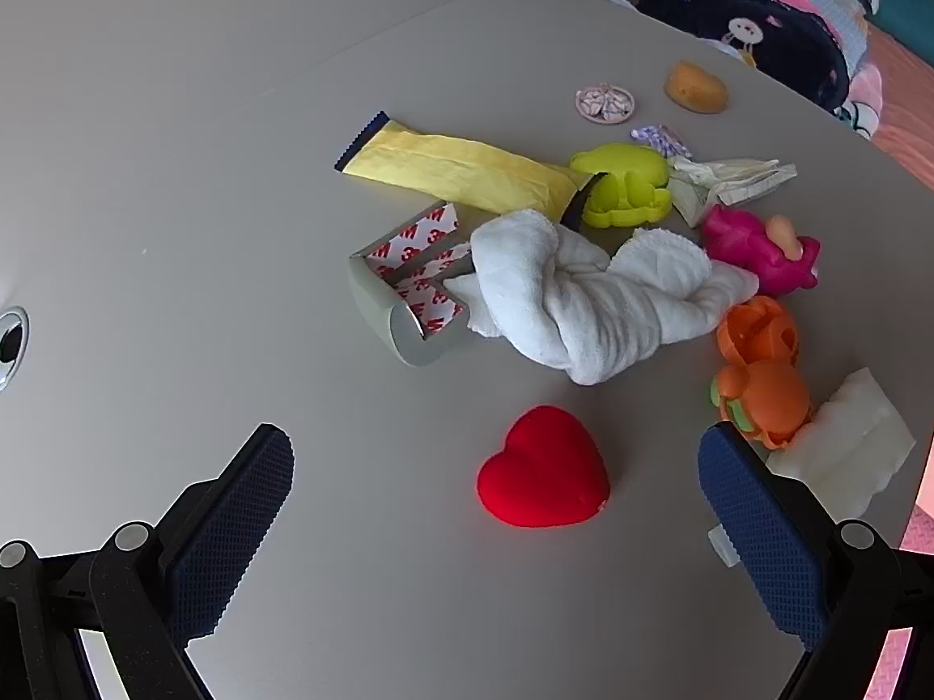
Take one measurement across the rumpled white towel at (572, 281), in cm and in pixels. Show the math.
True size ≈ 10.1 cm
Edge pixels: (472, 231), (690, 340)
Size in pixels = √((690 - 472)² + (340 - 231)²) = 244 px
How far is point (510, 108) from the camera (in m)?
0.31
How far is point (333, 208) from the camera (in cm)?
26.3
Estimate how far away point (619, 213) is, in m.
0.23
